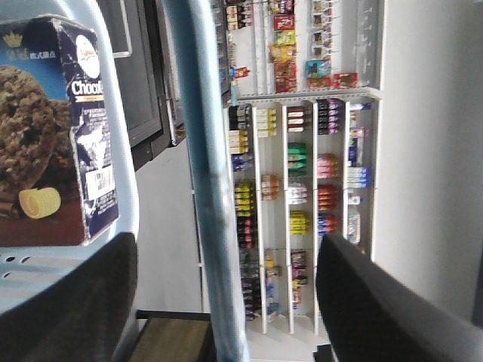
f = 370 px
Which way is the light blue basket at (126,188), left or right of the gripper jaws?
Left

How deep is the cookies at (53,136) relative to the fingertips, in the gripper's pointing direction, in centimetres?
9.6 centimetres

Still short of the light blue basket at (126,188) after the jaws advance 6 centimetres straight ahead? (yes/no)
Yes

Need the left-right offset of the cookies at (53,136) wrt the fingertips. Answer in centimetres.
Left: 9.5 centimetres

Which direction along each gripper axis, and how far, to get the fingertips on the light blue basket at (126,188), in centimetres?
Left: 7.3 centimetres, then down: 4.2 centimetres, then forward: 14.2 centimetres

